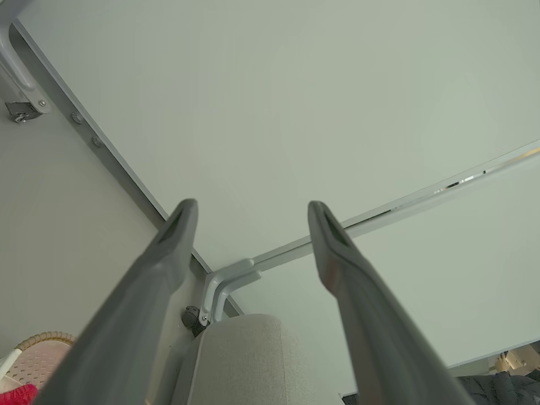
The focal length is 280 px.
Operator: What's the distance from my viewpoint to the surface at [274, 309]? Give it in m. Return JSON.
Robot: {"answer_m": 1.113}
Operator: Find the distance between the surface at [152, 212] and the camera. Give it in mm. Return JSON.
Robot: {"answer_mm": 928}
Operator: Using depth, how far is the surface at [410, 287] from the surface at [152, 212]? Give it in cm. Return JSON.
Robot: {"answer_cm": 98.8}
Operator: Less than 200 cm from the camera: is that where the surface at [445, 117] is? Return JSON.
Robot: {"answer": true}
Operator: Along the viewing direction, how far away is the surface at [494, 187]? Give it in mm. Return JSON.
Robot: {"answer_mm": 892}
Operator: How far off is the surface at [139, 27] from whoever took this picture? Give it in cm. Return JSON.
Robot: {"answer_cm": 60.5}
